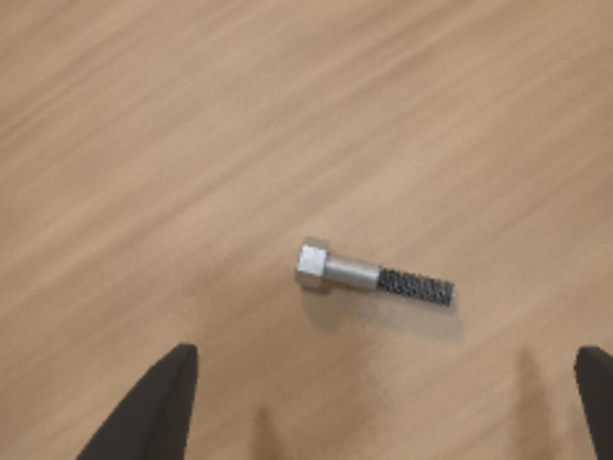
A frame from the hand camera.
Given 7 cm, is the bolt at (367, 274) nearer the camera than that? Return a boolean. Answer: False
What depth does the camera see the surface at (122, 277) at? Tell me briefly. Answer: Depth: 15.7 cm.
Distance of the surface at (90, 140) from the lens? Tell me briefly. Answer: 16.1 cm, roughly.
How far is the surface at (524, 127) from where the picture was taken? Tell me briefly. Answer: Looks like 15.7 cm.
